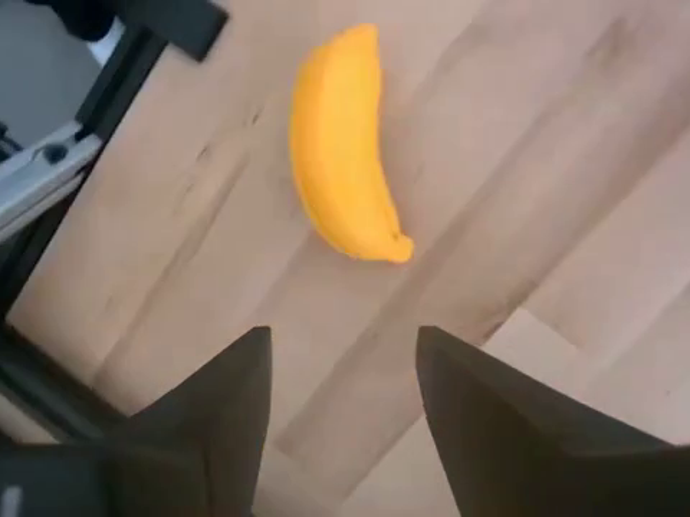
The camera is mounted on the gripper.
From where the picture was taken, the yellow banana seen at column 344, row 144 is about 17.4 cm away.
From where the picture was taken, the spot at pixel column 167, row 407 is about 6.4 cm away.
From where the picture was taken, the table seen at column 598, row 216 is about 20.3 cm away.
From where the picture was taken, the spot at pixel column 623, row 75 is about 19.5 cm away.
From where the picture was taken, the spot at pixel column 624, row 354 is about 21.1 cm away.
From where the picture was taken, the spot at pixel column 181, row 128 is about 20.9 cm away.
